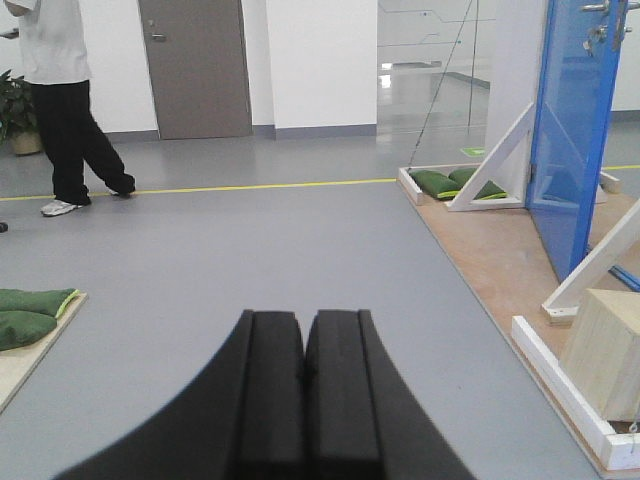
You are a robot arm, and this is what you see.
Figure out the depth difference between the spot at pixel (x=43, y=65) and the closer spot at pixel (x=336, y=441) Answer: 2.49 meters
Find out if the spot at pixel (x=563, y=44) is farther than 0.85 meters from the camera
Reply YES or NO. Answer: YES
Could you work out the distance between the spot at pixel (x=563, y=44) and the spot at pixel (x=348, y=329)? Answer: 2.27 meters
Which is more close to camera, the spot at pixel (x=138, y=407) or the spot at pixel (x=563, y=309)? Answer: The spot at pixel (x=138, y=407)
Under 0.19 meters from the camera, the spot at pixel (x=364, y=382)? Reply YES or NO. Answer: YES
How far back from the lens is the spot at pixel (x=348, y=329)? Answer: 0.11 meters
